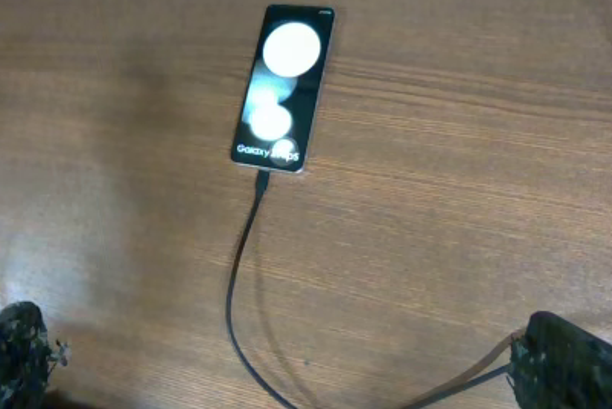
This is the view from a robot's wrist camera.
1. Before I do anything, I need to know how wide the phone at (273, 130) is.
approximately 7.0 centimeters
